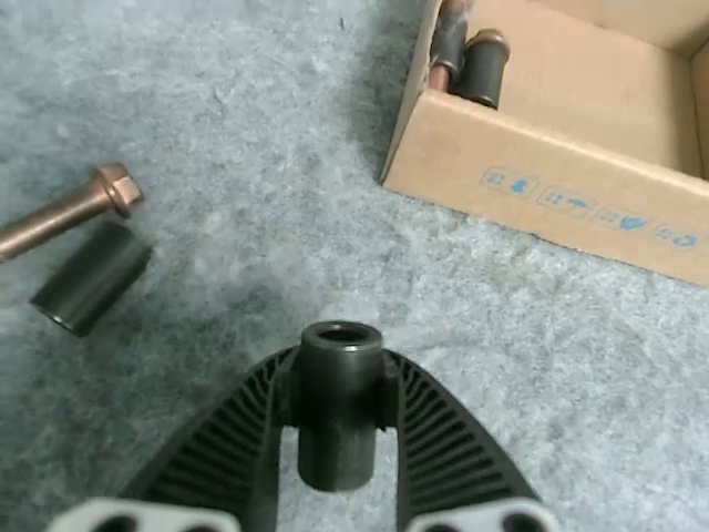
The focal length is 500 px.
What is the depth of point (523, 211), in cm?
19.8
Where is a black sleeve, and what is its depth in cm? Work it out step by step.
Position in the image: (336, 403)
Edges: (341, 320), (341, 491)
Apparent size = 491 - 320 = 171 px
True size ~ 4.0 cm
Distance = focal length * true size / apparent size = 500 * 4.0 / 171 = 11.7 cm
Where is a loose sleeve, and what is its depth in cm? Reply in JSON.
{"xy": [91, 275], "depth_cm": 15.3}
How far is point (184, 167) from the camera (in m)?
0.188
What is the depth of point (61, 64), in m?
0.194
